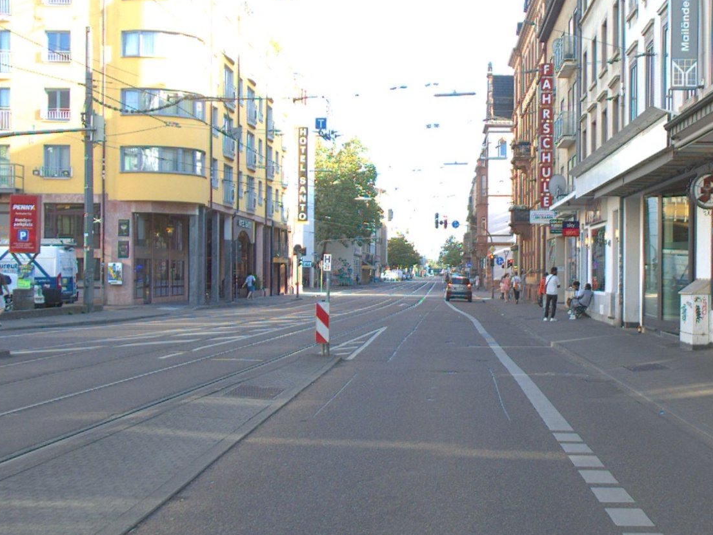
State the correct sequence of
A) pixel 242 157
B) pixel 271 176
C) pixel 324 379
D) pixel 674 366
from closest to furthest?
pixel 324 379
pixel 674 366
pixel 242 157
pixel 271 176

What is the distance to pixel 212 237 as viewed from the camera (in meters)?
60.1

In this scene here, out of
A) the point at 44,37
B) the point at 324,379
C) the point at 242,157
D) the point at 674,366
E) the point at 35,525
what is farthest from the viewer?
the point at 242,157

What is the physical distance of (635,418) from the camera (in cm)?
1127

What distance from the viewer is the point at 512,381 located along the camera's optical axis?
15.2 m

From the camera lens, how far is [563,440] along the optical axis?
970 centimetres

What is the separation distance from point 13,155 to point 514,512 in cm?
5094

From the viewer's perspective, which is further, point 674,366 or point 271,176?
point 271,176

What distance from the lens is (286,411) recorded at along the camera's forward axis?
1185 cm

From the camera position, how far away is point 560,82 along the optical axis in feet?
155

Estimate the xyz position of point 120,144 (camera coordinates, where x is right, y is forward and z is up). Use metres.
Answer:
(-11.71, 53.50, 5.84)

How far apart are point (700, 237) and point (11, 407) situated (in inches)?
544

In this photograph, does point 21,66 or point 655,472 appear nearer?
point 655,472

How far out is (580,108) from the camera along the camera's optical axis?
39.9 metres

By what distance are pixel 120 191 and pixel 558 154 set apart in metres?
21.8

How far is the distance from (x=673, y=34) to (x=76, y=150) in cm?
3893

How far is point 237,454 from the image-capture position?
903cm

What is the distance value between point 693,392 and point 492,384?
283 centimetres

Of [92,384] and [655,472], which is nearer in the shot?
[655,472]

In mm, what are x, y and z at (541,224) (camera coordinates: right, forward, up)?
(9280, 51964, 2069)

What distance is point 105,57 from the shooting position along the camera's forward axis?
53597mm

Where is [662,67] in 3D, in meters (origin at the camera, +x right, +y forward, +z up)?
(7.35, 24.51, 4.59)

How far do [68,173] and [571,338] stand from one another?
33879 mm
